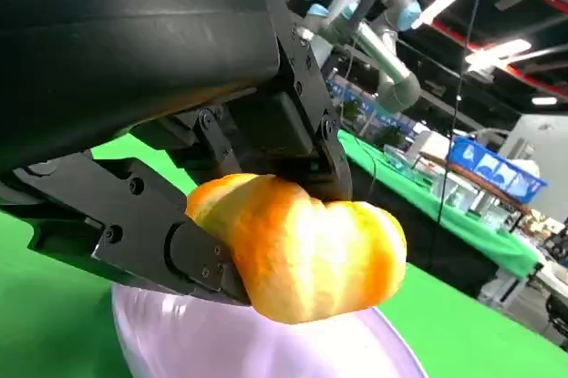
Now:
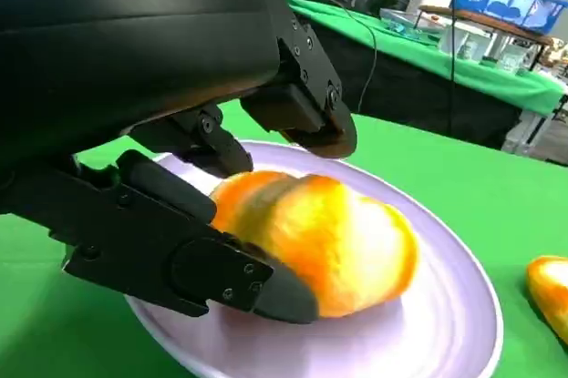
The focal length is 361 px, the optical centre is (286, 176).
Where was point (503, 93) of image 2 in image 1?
[483, 246]
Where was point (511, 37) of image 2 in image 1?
[496, 199]
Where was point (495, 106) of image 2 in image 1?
[474, 257]
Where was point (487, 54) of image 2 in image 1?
[473, 208]
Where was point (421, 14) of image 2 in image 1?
[420, 158]
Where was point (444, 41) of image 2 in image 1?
[436, 186]
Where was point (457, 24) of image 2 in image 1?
[449, 175]
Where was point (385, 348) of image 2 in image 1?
out of view
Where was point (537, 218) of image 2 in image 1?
[500, 373]
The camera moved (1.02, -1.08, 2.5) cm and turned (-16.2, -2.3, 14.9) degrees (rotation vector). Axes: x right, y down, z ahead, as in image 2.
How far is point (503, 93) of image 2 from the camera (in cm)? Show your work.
In image 1: (483, 246)
Lens distortion: small
With the camera's turn undone = (483, 246) rotated by (16.2, 2.3, -14.9) degrees = (502, 88)
Shift in y = 88 - 93 = -5 px, too small to triangulate
Depth by eye ≈ 77.9 cm
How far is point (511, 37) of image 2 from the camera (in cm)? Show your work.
In image 1: (496, 199)
Lens distortion: small
With the camera's turn undone = (496, 199) rotated by (16.2, 2.3, -14.9) degrees = (511, 34)
Shift in y = 34 - 37 = -3 px, too small to triangulate
Depth by eye ≈ 80.9 cm
